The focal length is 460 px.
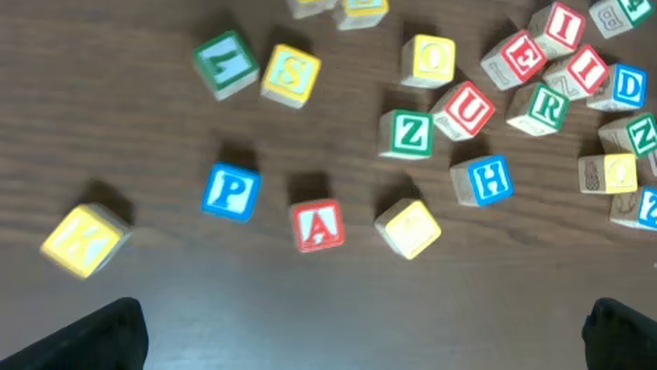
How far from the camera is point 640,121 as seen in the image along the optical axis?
1.111 ft

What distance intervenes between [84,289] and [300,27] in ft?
0.734

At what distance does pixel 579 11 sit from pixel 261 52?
0.881ft

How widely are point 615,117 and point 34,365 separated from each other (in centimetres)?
42.4

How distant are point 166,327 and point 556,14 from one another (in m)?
0.356

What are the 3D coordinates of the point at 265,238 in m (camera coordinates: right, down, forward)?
(-0.043, 0.037, 0.319)

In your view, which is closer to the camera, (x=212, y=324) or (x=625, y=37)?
(x=212, y=324)

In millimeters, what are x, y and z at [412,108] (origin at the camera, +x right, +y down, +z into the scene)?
(64, -58, 338)

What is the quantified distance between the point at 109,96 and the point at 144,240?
0.096 m

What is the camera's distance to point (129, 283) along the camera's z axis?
30.5cm

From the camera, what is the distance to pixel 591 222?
1.198ft

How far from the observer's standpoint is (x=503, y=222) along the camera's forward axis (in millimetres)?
351

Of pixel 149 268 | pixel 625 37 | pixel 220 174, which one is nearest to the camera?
pixel 220 174

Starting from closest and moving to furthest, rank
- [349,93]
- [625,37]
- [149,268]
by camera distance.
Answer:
[149,268]
[349,93]
[625,37]

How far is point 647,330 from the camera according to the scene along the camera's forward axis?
0.246 feet

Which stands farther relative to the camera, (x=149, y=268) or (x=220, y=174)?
(x=149, y=268)

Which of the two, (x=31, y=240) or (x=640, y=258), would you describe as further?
(x=640, y=258)

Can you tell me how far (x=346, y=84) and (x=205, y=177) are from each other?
0.388 ft

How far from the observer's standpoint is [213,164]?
313mm

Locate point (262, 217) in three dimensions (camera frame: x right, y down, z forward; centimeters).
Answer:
(-4.5, 2.2, 31.9)

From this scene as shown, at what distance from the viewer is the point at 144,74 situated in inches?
12.04

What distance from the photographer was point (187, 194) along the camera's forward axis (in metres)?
0.311

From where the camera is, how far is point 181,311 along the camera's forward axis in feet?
1.018
